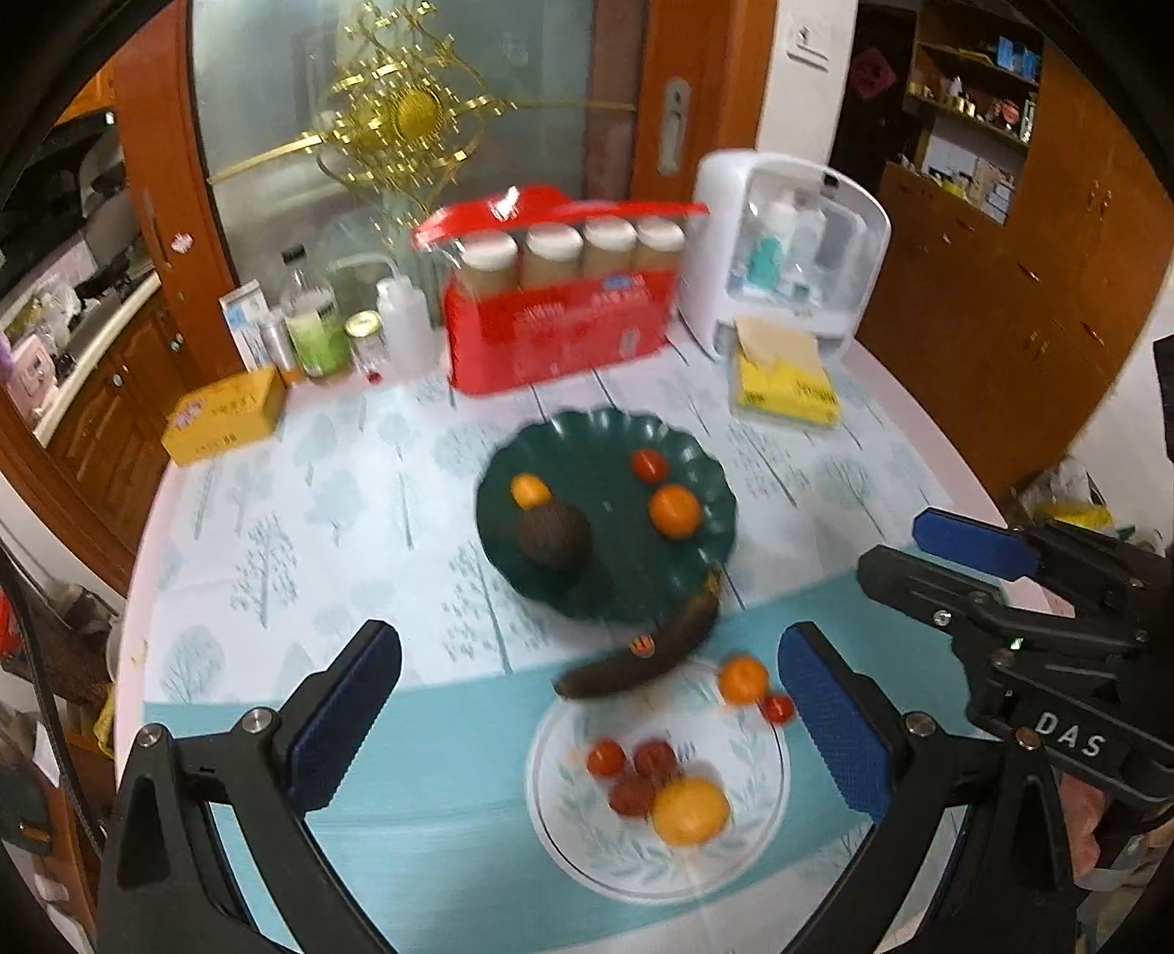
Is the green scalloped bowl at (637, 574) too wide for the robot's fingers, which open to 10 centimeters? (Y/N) Y
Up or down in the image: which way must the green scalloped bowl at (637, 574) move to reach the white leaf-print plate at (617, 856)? down
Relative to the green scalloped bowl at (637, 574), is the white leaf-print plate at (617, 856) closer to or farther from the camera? closer
